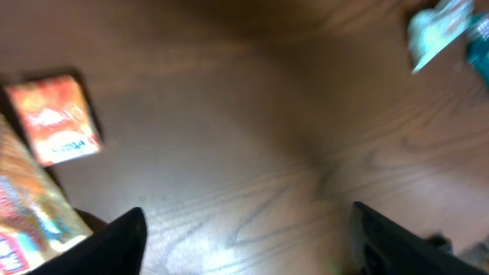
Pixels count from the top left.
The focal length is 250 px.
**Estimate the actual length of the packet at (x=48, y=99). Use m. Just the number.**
0.075

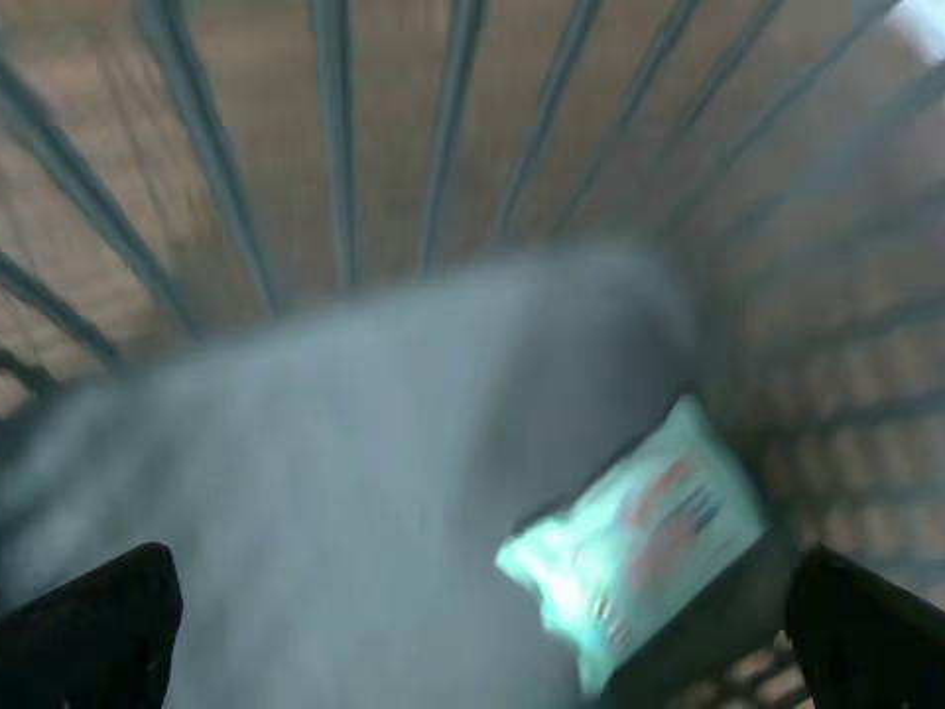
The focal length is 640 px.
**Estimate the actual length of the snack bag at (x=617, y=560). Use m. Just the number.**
0.125

